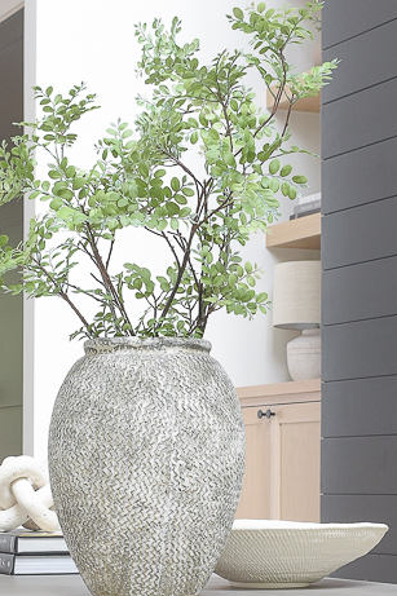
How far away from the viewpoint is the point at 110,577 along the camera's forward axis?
1.95m

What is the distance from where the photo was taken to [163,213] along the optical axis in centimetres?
209

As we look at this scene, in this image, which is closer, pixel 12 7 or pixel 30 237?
pixel 30 237

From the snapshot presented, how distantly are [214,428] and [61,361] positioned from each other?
279 centimetres

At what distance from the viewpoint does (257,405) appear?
15.9ft

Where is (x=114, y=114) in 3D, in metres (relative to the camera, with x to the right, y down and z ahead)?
(-0.30, -0.64, 4.99)

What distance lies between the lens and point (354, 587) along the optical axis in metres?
2.20

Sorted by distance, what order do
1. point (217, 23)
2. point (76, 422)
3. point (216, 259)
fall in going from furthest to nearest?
point (217, 23) → point (216, 259) → point (76, 422)

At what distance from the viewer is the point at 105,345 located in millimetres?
2023

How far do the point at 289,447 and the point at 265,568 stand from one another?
2530 mm

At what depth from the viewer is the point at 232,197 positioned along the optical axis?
2.10 m

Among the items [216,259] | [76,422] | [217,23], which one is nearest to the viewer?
[76,422]

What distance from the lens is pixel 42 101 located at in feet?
6.90

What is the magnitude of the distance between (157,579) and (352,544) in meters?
0.34

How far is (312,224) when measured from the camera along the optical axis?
15.6 ft

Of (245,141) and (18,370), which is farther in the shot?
(18,370)

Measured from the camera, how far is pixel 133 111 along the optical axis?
5.04 metres

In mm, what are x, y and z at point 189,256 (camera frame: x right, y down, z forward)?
(-14, -61, 2116)

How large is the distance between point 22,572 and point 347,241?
208 centimetres

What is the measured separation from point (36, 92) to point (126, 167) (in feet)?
0.59

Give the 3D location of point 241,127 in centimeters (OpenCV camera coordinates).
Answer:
(6, -24, 207)

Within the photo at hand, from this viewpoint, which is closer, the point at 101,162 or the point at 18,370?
the point at 101,162

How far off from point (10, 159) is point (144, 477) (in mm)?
598
